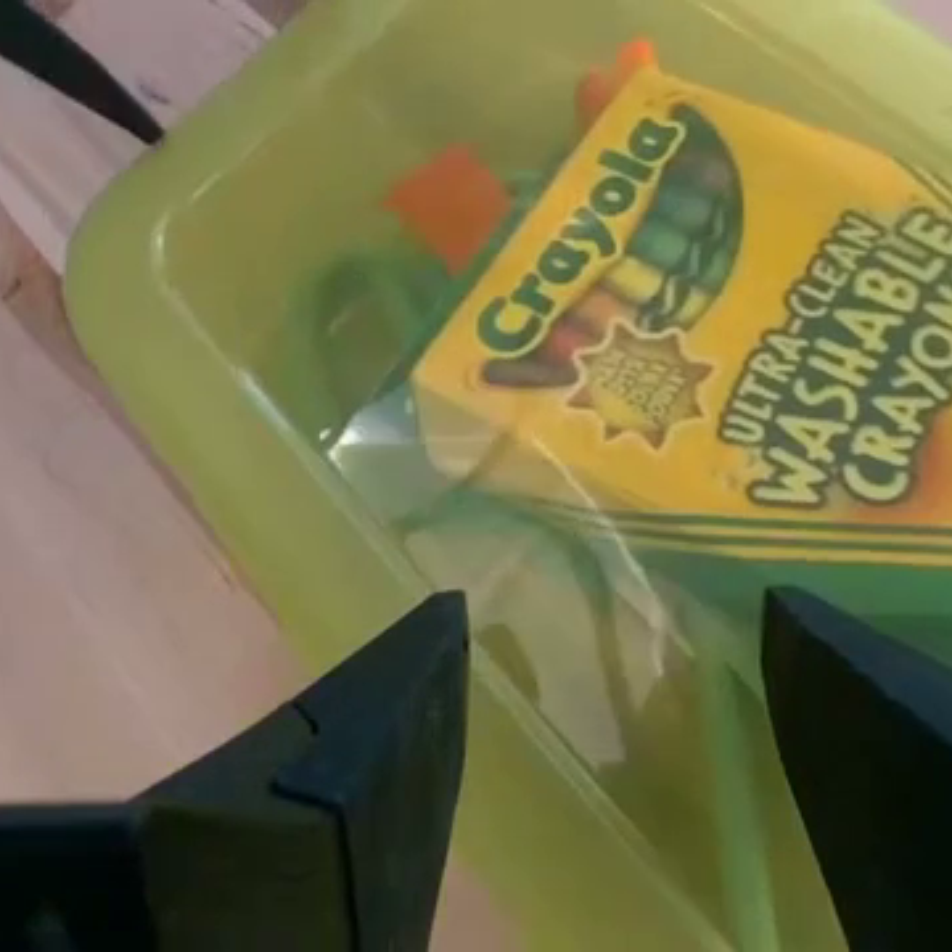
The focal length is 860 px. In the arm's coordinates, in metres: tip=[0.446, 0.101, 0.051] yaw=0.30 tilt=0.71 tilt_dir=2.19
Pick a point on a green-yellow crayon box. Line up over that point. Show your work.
Green-yellow crayon box: pixel (792, 371)
Going straight down, the gripper lands at: (680, 664)
Gap right in the image: about 0.024 m
Gap up in the image: about 0.054 m
Image right, in the arm's axes = (cos(yaw), sin(yaw)) = (cos(0.30), sin(0.30)) = (0.955, 0.296)
Image up, in the arm's axes = (-sin(yaw), cos(yaw)) = (-0.296, 0.955)
Move = gap right * image right + gap up * image up = 0.024 * (0.955, 0.296) + 0.054 * (-0.296, 0.955) = (0.007, 0.059) m
Goal = tip + move = (0.446, 0.101) + (0.007, 0.059) = (0.453, 0.160) m
Distance to move = sqrt(0.007^2 + 0.059^2) = 0.059 m
Lined up before moving (within 0.02 m)? 0.059 >= 0.02, so no
